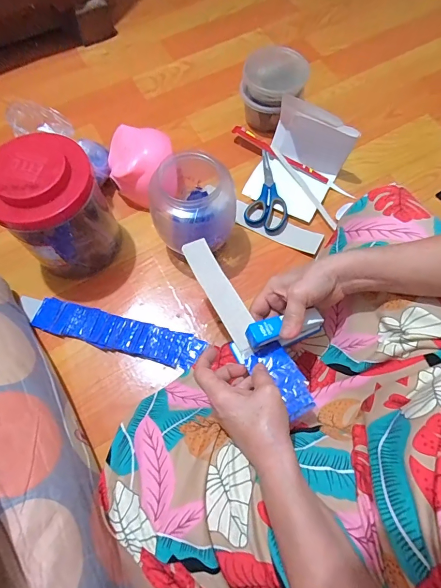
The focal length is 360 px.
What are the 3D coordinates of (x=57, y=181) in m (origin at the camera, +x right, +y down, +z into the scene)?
(-0.207, -0.143, 0.454)

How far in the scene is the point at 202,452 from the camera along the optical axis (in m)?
0.365

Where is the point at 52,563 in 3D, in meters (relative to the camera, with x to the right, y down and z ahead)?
(-0.162, 0.260, 0.345)

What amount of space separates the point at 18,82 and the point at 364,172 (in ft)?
2.395

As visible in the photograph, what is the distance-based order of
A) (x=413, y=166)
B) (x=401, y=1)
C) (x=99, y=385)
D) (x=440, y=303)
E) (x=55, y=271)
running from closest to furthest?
(x=440, y=303) → (x=99, y=385) → (x=55, y=271) → (x=413, y=166) → (x=401, y=1)

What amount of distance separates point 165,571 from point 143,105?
785 millimetres

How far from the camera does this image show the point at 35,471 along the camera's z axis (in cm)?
38.6

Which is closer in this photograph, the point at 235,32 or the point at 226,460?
the point at 226,460

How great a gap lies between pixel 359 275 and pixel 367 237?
0.071m

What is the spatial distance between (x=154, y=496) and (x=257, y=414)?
0.131 metres

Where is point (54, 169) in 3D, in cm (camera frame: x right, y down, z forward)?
(-21.0, -15.9, 45.4)

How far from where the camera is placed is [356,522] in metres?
0.315

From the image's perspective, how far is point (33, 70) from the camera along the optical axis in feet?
2.527

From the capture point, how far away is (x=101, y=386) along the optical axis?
0.519 metres

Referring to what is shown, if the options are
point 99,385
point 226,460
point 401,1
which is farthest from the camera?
point 401,1

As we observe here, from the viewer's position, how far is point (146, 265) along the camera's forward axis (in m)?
0.595

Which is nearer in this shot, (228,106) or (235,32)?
(228,106)

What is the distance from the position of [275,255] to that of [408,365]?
27.3 cm

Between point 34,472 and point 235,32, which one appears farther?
point 235,32

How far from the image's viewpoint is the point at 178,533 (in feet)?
1.078

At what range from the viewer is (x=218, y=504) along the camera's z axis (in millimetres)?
339

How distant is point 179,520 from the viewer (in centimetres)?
33.1

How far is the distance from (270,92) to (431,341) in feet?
1.560
